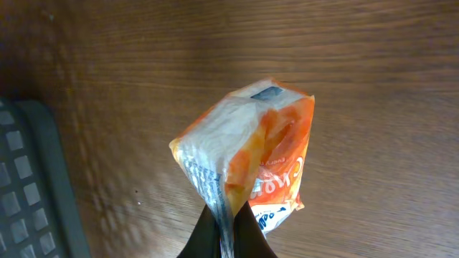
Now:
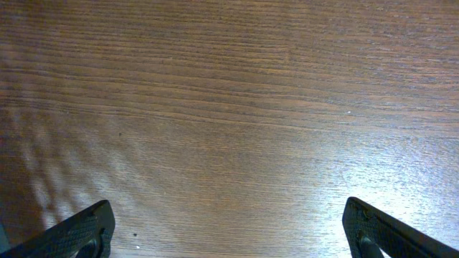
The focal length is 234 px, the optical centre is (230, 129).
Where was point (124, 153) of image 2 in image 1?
[124, 120]
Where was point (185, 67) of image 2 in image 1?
[153, 43]
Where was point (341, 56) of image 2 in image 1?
[275, 10]
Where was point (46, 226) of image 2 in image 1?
[88, 178]
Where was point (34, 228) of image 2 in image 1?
[82, 179]
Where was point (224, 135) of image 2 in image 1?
[186, 100]
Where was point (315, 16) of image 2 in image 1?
out of view
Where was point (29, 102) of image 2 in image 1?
[74, 83]
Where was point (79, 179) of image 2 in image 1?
[102, 141]
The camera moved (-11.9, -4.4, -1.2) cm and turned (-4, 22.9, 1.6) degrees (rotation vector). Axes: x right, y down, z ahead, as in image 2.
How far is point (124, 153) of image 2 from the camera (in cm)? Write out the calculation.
Same point in image 1: (124, 120)
Lens distortion: small
Corrected for the turn = (124, 120) rotated by (4, -22.9, -1.6) degrees = (-25, 103)
Parallax in x = -25 - 124 = -149 px
Pixels from centre = -25 - 230 = -255 px
Depth = (focal length * move right - pixels from centre * move ahead) / parallax = (234 * (-11.9) - (-255) * (-1.2)) / (-149) = (-2784.6 - 306) / (-149) = -3090.6 / (-149) = 20.7 cm
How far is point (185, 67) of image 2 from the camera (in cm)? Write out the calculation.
Same point in image 1: (153, 43)
Lens distortion: small
Corrected for the turn = (153, 43) rotated by (4, -22.9, -1.6) degrees = (16, 2)
Parallax in x = 16 - 185 = -169 px
Pixels from centre = 16 - 230 = -214 px
Depth = (focal length * move right - pixels from centre * move ahead) / parallax = (234 * (-11.9) - (-214) * (-1.2)) / (-169) = (-2784.6 - 256.8) / (-169) = -3041.4 / (-169) = 18.0 cm
